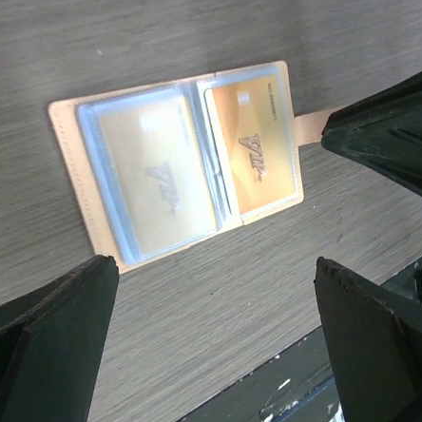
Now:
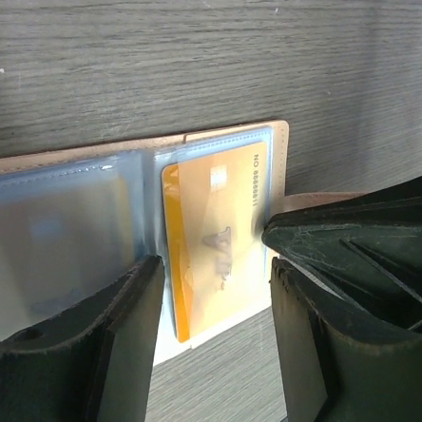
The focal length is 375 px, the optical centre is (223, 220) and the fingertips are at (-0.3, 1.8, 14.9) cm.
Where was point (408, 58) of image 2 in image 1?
[369, 0]
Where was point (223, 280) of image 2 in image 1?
[260, 173]
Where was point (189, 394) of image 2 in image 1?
[244, 269]
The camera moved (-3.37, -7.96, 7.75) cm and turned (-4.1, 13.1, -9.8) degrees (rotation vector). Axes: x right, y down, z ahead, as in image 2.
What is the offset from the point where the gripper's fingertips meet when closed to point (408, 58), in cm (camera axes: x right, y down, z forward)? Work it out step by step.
In image 1: (369, 0)
Lens distortion: small
Without the rotation = (369, 0) rotated by (4.1, -13.1, 9.8) degrees = (317, 0)
Disparity in x = 317 − 408 = -91 px
Pixels from centre = 317 − 223 = 94 px
Depth = (focal length × move right − pixels from centre × move ahead) ÷ disparity = (375 × (-3.37) − 94 × 7.75) ÷ (-91) = (-1263.75 − 728.5) ÷ (-91) = -1992.25 ÷ (-91) = 21.9 cm
Right of the camera ≈ 11.0 cm
Down from the camera ≈ -9.6 cm
Offset = (right, down, depth) − fingertips = (11.0, -9.6, 21.9) − (-0.3, 1.8, 14.9) = (11.3, -11.4, 7.0) cm
Between the fingers? no
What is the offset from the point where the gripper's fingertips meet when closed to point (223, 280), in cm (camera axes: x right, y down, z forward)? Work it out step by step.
In image 1: (260, 173)
Lens distortion: small
Without the rotation = (260, 173) rotated by (4.1, -13.1, 9.8) degrees = (184, 145)
Disparity in y = 145 − 280 = -135 px
Pixels from centre = 145 − 220 = -75 px
Depth = (focal length × move down − pixels from centre × move ahead) ÷ disparity = (375 × (-7.96) − (-75) × 7.75) ÷ (-135) = (-2985 − (-581.25)) ÷ (-135) = -2403.75 ÷ (-135) = 17.8 cm
Right of the camera = (x − centre x) × depth ÷ focal length = (223 − 223) × 17.8 ÷ 375 = 0.0 cm
Down from the camera = (y − centre y) × depth ÷ focal length = (280 − 220) × 17.8 ÷ 375 = 2.8 cm
Offset = (right, down, depth) − fingertips = (0.0, 2.8, 17.8) − (-0.3, 1.8, 14.9) = (0.3, 1.0, 2.9) cm
Between the fingers? no
